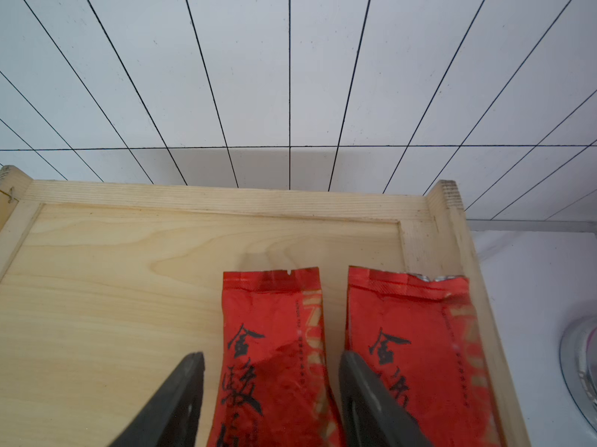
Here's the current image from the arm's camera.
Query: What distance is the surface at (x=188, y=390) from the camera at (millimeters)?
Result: The camera is 76 mm from the surface at (x=188, y=390).
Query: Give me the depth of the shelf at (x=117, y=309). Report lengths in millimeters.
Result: Approximately 139 mm.
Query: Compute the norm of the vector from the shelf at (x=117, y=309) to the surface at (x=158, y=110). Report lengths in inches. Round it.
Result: About 9 in apart.
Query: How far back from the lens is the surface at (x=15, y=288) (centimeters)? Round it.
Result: Estimated at 13 cm.
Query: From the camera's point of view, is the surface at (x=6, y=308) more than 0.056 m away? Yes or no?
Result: yes
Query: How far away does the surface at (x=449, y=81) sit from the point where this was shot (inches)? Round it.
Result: 10 in or so.
